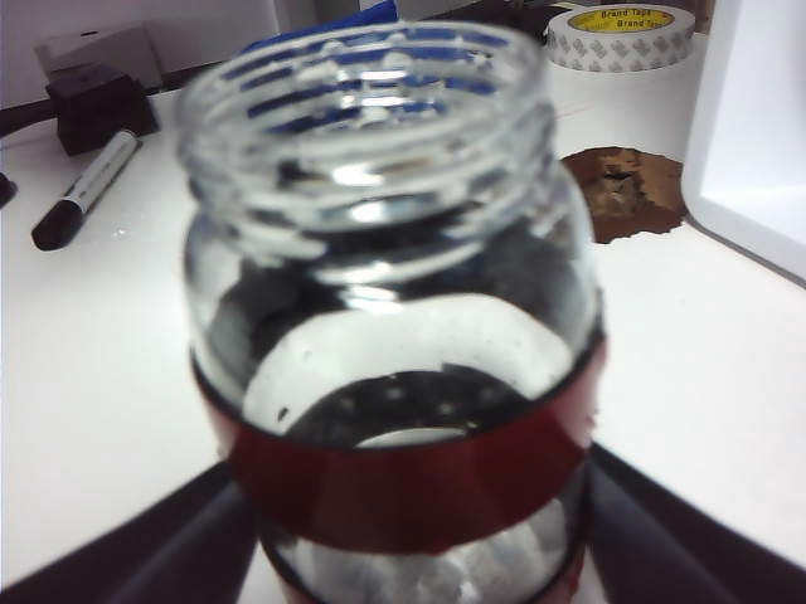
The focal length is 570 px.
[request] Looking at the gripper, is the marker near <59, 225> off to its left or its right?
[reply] Left
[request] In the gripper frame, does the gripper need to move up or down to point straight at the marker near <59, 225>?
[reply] Down
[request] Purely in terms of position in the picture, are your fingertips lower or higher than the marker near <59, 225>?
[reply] Lower
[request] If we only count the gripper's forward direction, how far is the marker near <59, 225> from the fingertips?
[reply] 21.7cm
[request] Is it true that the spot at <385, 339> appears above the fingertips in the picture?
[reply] Yes
